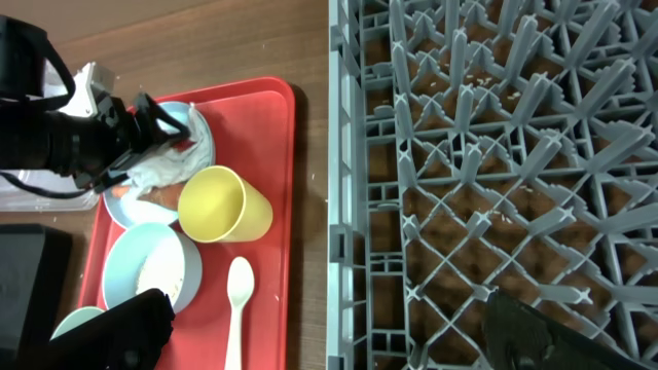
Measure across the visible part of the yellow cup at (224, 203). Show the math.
Physical size ≈ 9.2 cm
Opposite edges: (178, 205), (268, 202)
Apparent size = sqrt((268 - 178)^2 + (205 - 202)^2) = 90 px
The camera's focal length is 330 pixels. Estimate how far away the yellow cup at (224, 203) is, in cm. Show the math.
Depth = focal length * physical size / apparent size = 330 * 9.2 / 90 = 33.7 cm
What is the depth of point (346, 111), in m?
0.311
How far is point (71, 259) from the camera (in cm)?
48.0
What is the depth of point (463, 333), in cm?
28.2
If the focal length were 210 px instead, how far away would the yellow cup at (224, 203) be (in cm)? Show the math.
Depth = focal length * physical size / apparent size = 210 * 9.2 / 90 = 21.5 cm
